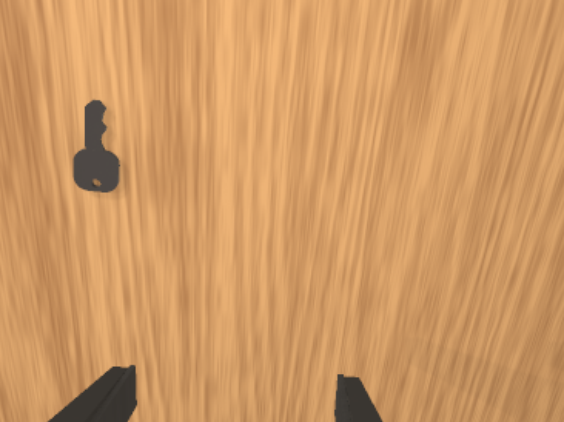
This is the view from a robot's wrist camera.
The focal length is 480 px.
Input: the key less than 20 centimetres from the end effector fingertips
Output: yep
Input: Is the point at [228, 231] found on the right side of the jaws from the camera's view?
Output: nope
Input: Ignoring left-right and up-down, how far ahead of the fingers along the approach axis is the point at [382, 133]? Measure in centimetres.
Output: about 11.0 centimetres
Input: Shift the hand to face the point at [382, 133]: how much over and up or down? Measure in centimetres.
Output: right 5.8 centimetres, then up 7.1 centimetres
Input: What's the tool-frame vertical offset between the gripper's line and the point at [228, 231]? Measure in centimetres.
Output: up 2.3 centimetres
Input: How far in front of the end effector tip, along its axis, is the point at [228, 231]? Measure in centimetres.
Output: about 10.9 centimetres
